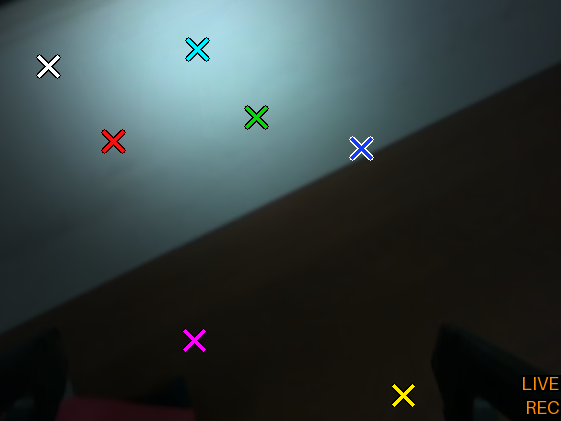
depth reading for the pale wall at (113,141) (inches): 19.6
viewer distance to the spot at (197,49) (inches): 18.8
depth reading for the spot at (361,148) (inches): 25.7
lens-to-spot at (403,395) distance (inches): 14.4
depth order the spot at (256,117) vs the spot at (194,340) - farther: spot at (256,117)
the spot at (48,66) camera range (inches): 16.9
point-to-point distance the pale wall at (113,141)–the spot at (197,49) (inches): 6.6
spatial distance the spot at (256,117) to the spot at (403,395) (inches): 15.5
